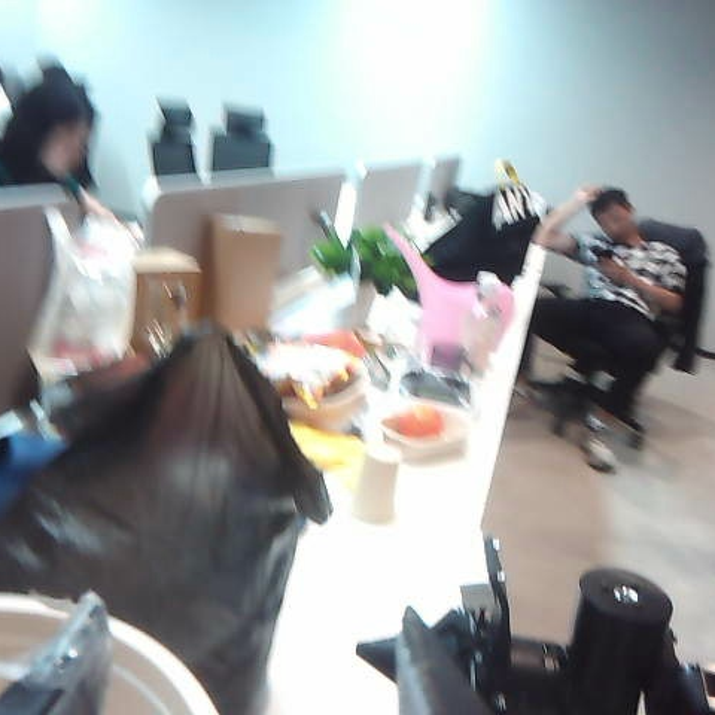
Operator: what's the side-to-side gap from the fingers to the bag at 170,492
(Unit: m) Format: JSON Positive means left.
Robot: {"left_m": 0.098}
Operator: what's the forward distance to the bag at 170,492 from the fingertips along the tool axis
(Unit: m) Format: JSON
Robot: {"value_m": 0.310}
